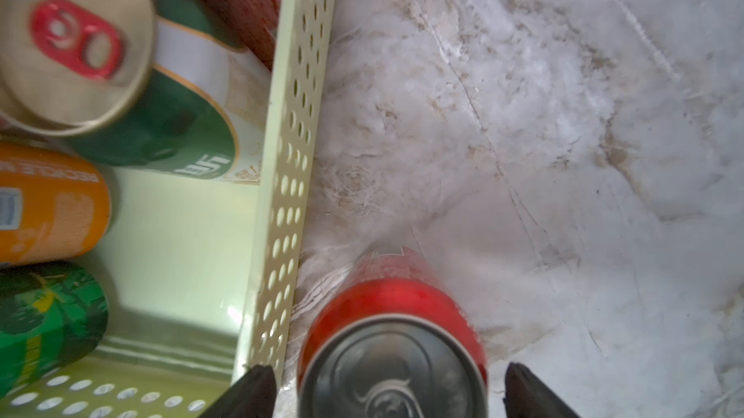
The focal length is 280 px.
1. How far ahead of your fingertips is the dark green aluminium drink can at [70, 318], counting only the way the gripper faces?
5.8 cm
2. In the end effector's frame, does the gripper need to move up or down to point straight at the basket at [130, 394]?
down
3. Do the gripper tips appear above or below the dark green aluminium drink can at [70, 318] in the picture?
below
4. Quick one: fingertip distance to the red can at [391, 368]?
1.9 cm
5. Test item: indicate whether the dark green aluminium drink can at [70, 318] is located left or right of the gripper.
left
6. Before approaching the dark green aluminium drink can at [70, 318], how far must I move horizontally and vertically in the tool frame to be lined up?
left 19.0 cm / down 3.4 cm
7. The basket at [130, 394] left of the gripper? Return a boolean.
true
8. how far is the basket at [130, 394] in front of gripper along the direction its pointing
4.6 cm
